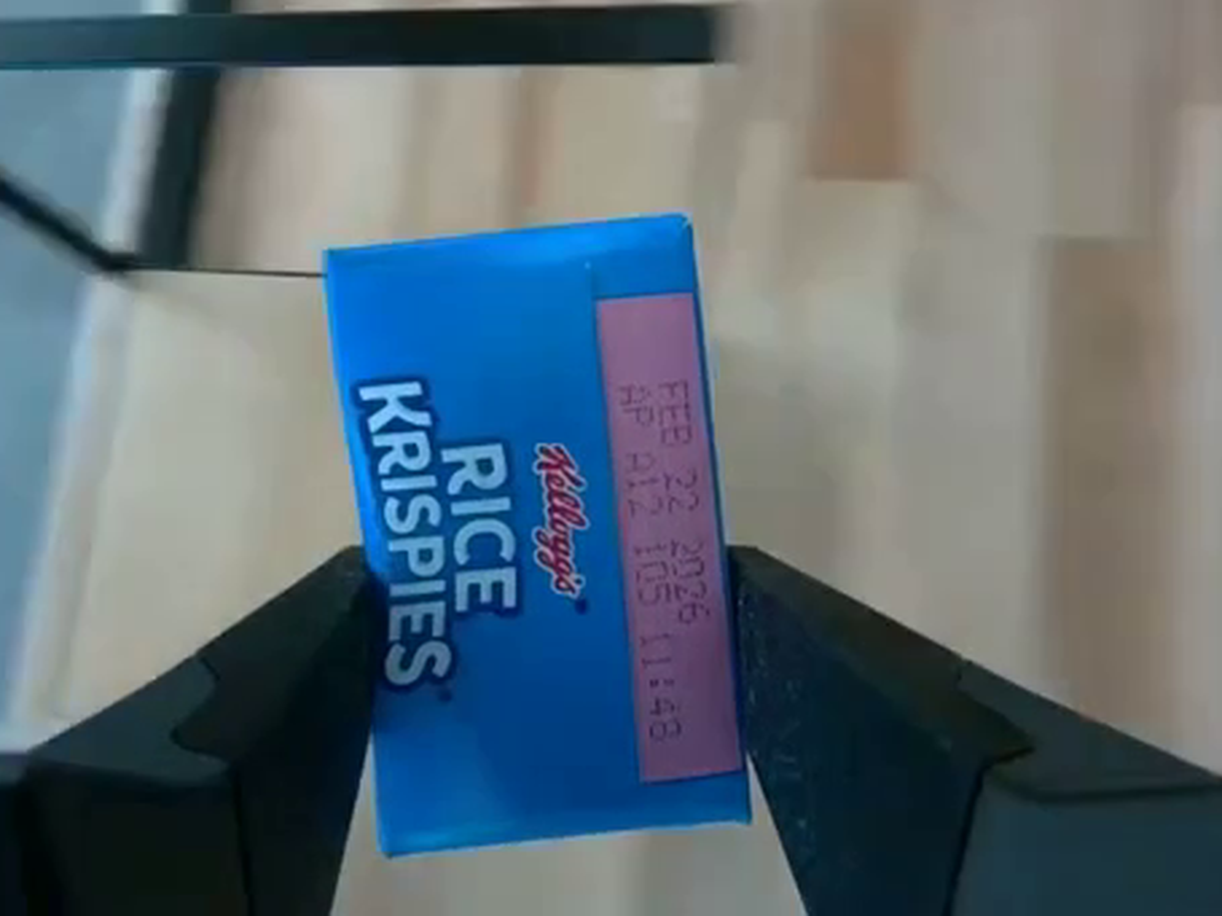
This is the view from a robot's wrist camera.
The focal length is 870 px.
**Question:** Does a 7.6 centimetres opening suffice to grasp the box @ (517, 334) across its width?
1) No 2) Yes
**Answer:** 2) Yes

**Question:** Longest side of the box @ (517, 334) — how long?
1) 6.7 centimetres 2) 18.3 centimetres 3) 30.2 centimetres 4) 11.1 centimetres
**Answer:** 1) 6.7 centimetres

